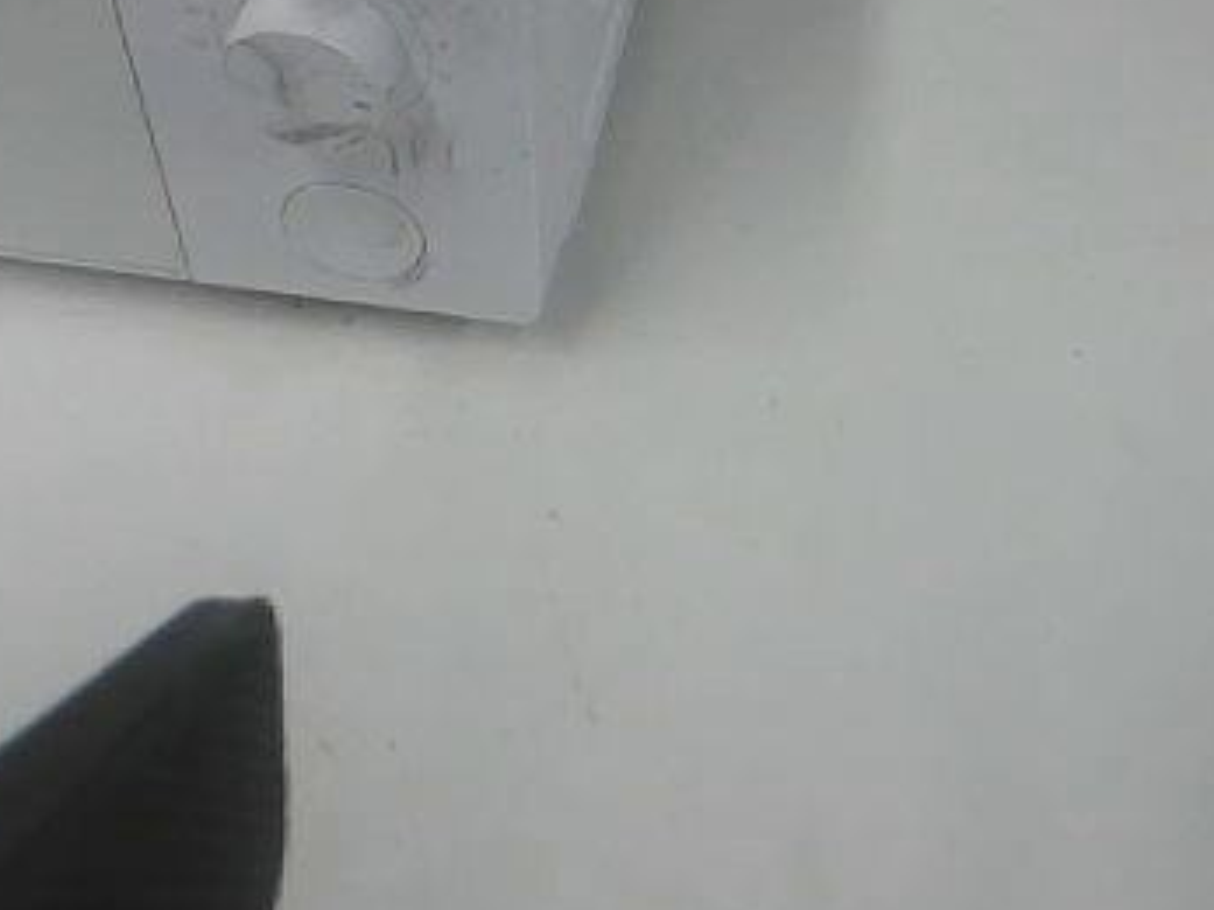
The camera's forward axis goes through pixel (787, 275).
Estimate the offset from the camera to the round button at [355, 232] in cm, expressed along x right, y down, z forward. (-10.8, -0.9, 43.6)
